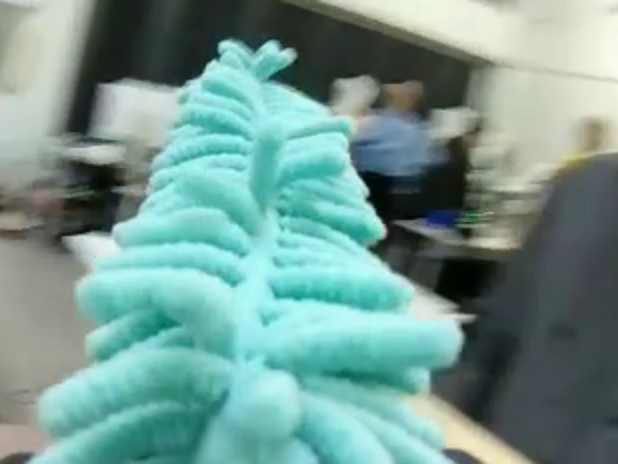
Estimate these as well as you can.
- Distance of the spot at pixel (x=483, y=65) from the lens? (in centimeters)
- 799.7 cm
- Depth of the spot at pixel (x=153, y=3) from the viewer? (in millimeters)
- 6877 mm
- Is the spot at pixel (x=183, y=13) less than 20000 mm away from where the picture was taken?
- yep
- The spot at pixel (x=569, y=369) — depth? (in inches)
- 27.3 in
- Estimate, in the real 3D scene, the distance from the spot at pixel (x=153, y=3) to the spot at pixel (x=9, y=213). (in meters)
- 5.246 m
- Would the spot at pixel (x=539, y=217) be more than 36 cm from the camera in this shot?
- yep
